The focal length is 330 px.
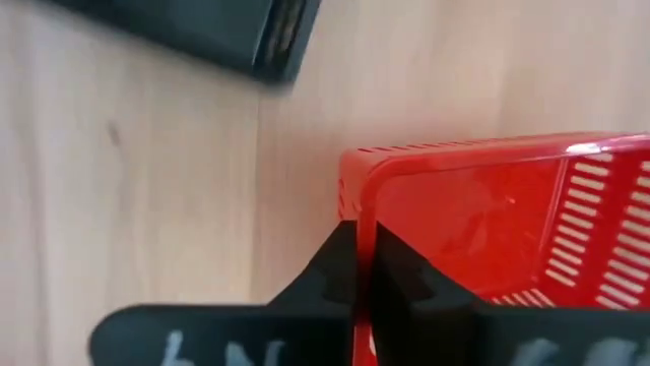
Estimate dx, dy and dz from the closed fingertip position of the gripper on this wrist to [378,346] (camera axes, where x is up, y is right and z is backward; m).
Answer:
(-0.020, 0.002, 0.032)

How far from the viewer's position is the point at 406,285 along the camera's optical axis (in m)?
0.064

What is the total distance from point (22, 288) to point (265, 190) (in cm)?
11.9

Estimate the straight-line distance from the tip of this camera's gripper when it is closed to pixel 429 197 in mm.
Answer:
79

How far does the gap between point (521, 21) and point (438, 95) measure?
0.070 metres

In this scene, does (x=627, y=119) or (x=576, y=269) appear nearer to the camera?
(x=576, y=269)

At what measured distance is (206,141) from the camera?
0.161 metres

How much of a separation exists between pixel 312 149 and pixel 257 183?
1.32 inches

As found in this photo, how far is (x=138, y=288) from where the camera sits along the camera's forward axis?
16.2 centimetres

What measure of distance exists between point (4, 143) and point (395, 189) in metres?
0.177

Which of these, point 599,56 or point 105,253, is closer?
point 105,253

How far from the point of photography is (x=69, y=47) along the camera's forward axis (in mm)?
141

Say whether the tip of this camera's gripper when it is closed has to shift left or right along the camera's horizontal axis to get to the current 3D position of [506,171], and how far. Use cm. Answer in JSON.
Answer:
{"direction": "right", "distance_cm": 8.8}

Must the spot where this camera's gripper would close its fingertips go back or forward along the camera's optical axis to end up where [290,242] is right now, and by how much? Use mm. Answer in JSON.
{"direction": "forward", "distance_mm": 70}

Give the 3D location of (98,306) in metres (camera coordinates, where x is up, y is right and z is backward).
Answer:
(-0.060, -0.111, -0.159)

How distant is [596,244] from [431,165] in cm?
14.7

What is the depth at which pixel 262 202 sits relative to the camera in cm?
17.2

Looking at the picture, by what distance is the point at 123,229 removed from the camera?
157 millimetres

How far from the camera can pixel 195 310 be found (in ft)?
0.115

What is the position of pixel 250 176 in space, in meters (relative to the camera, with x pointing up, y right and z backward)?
(0.004, -0.038, -0.168)

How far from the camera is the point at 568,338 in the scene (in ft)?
0.116

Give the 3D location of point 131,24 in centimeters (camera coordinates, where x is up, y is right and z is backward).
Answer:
(7.0, -8.5, -14.3)

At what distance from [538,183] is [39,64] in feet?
0.824

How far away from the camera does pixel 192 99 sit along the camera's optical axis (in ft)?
0.512

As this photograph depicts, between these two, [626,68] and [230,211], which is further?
[626,68]
